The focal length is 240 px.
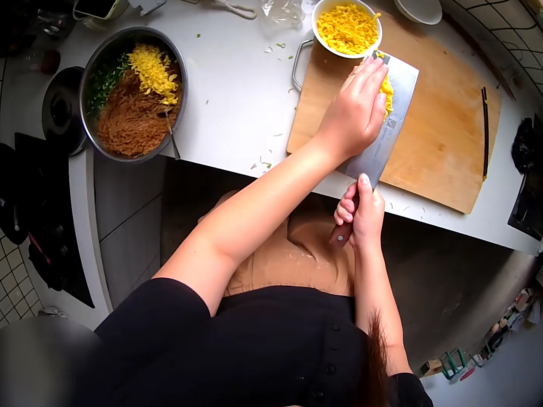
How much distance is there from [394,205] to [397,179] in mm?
80

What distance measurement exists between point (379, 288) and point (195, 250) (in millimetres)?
293

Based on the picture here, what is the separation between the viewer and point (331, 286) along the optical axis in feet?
1.272

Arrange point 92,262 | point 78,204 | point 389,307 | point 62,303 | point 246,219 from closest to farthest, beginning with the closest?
point 246,219 < point 389,307 < point 78,204 < point 92,262 < point 62,303

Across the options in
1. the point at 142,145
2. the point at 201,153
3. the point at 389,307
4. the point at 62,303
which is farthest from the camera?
the point at 62,303

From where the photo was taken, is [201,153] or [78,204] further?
[78,204]

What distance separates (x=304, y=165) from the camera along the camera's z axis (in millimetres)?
307

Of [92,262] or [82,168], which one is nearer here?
[82,168]

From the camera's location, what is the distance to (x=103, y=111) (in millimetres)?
408

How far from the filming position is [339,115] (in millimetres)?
276

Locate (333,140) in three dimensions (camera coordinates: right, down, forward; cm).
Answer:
(8.1, -8.0, 28.8)

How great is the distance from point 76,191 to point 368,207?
741 millimetres

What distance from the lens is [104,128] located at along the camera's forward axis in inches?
15.81

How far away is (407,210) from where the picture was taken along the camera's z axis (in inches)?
20.20

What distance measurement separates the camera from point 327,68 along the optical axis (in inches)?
15.31

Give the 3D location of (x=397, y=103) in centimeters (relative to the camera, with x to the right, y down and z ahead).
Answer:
(19.0, -14.5, 28.9)

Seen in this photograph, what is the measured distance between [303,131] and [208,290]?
0.339 meters

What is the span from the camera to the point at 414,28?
330mm

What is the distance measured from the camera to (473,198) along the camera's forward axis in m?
0.464

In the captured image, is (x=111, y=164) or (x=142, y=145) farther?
(x=111, y=164)

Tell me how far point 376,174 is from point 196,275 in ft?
0.959

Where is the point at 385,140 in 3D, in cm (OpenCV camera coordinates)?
(17.4, -9.2, 31.9)

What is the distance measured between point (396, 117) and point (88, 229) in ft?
2.696
